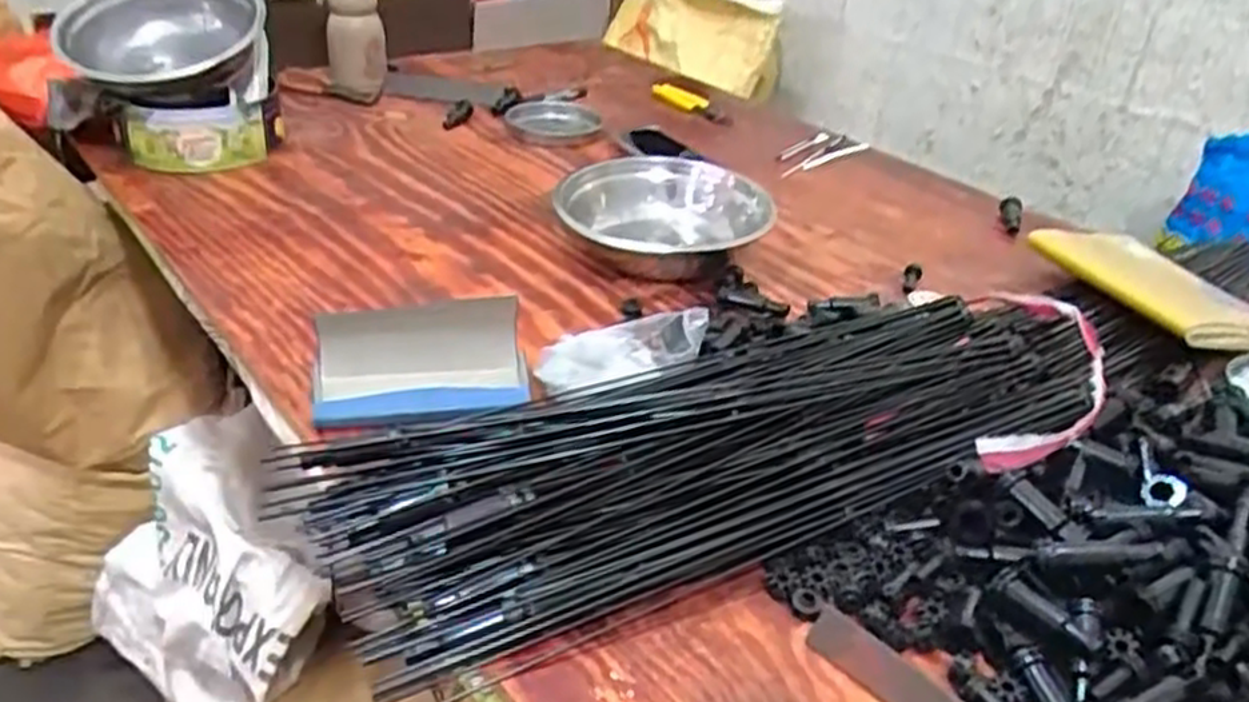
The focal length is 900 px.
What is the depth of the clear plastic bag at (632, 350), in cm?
68.6
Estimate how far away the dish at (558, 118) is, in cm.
127.7
